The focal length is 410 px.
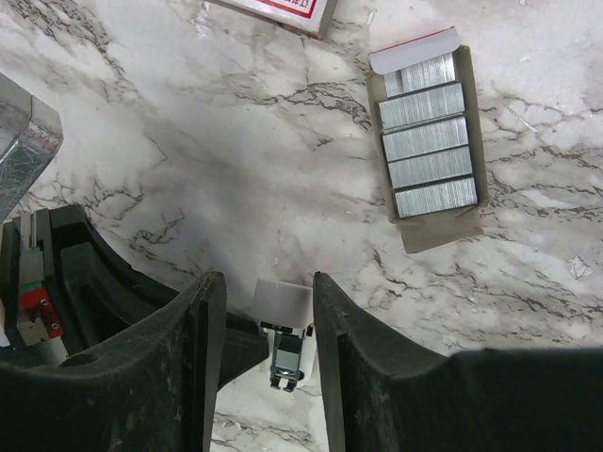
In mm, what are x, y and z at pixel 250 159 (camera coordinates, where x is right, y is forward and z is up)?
(-26, 204, 33)

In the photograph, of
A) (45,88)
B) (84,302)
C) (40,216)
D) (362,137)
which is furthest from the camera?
(45,88)

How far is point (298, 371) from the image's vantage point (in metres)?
0.22

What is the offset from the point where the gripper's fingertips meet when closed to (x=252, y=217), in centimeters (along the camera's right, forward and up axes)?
(-1.4, 6.5, 2.4)

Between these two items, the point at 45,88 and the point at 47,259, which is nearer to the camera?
the point at 47,259

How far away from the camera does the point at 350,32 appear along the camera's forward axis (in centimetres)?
17.9

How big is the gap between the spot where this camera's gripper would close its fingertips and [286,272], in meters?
0.07

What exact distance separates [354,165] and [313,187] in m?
0.02

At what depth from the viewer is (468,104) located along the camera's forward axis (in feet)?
0.56

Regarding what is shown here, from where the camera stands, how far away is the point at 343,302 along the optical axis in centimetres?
10.9

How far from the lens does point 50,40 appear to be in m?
0.20

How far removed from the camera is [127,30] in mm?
195

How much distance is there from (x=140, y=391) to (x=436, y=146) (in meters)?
0.16

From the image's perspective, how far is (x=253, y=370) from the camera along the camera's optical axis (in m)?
0.24

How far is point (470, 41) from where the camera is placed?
0.565ft

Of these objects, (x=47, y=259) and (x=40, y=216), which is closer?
(x=47, y=259)

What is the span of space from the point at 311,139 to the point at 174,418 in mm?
144

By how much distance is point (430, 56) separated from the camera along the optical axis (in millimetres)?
156

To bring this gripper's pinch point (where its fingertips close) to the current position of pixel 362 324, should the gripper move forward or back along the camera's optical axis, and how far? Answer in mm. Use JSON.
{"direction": "back", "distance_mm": 55}

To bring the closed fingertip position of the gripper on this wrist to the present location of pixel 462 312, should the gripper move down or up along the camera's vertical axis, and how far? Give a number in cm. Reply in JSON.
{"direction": "down", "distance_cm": 2.4}

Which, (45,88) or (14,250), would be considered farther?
(45,88)

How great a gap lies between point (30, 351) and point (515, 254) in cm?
20.1

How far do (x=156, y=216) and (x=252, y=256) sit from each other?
0.06 metres

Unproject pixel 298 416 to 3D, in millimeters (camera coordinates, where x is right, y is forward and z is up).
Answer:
(-2, 248, -117)

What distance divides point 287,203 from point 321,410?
5.03 inches

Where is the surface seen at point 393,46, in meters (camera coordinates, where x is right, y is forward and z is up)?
(0.037, 0.166, 0.072)

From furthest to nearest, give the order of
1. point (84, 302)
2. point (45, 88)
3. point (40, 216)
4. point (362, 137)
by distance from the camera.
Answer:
1. point (45, 88)
2. point (362, 137)
3. point (40, 216)
4. point (84, 302)
